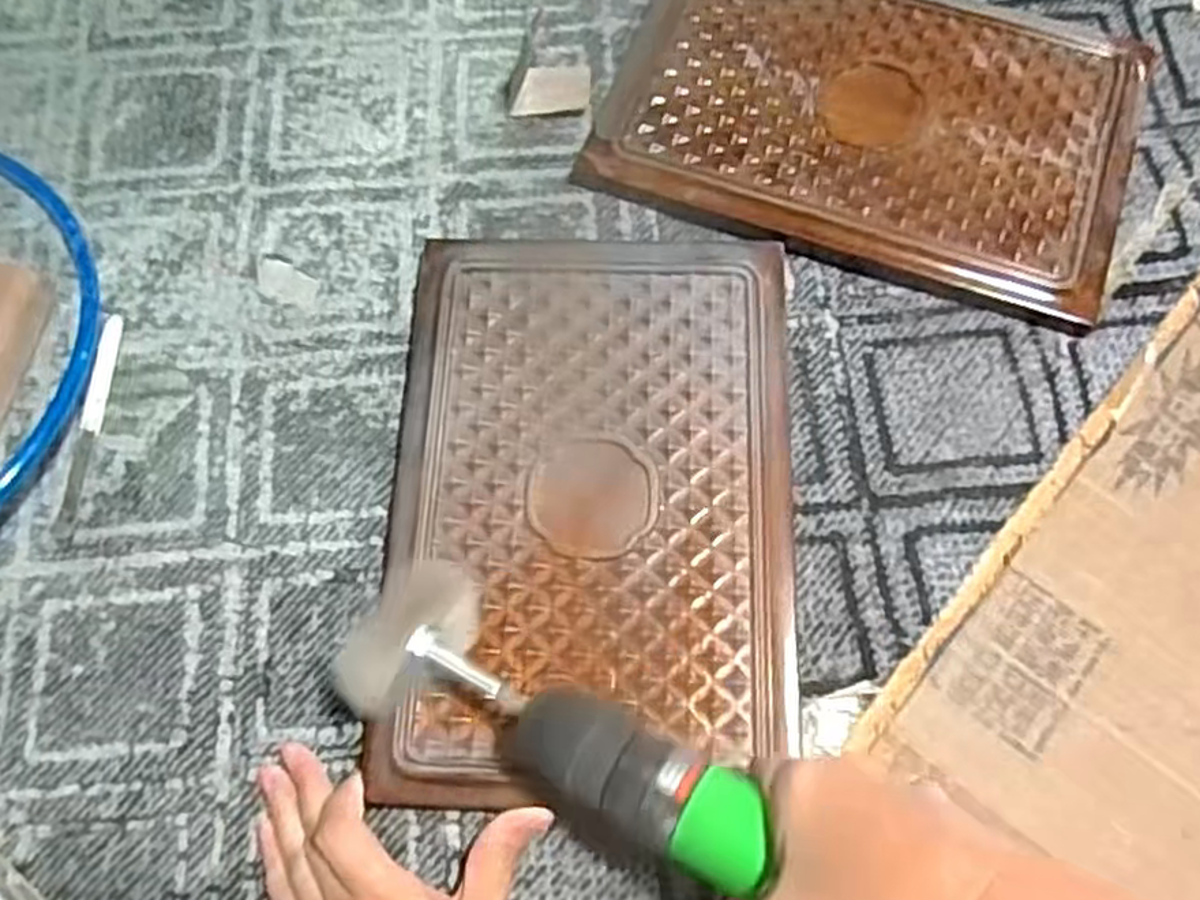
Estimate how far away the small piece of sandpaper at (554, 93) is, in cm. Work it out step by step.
Endpoints: (515, 93), (591, 90)
True size: about 4.8 cm
Size in the image = sqrt((591 - 515)^2 + (93 - 90)^2) = 76 px
Focal length: about 940 px
Distance from the camera = focal length * true size / size in the image = 940 * 4.8 / 76 = 59.4 cm
